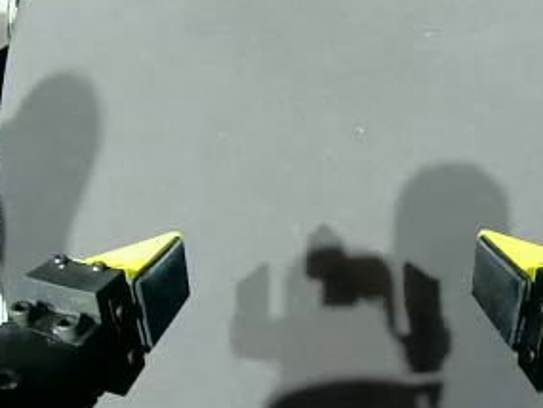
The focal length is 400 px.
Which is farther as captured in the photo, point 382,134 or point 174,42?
point 174,42

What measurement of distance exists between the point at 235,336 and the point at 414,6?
0.886ft

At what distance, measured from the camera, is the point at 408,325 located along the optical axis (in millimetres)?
240

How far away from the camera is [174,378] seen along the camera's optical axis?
276 mm

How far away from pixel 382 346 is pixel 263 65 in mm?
212

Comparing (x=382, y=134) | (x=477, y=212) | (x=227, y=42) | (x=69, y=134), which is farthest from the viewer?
(x=69, y=134)

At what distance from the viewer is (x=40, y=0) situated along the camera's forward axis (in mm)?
368

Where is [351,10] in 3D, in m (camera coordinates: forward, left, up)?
(0.272, -0.059, 0.143)

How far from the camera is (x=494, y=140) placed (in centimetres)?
23.6

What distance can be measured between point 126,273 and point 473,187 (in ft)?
0.719

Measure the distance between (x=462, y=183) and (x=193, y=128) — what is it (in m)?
0.192

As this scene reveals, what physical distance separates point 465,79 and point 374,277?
14.8 cm

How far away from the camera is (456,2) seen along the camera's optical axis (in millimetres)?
251

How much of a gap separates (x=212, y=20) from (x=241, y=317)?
22.8 cm

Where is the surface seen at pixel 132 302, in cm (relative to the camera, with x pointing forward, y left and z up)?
(9.2, 3.3, -2.5)

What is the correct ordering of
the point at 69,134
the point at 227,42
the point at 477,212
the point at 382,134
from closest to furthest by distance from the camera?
the point at 477,212 → the point at 382,134 → the point at 227,42 → the point at 69,134

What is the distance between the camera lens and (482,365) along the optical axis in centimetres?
22.4

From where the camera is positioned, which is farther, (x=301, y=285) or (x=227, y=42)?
(x=227, y=42)

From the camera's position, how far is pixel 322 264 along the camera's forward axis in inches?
10.16

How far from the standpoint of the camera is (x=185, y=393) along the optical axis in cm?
27.2

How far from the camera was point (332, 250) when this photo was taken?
0.257 meters

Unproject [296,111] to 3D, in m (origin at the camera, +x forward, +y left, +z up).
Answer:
(0.274, -0.017, 0.064)

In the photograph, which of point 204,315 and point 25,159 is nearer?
point 204,315
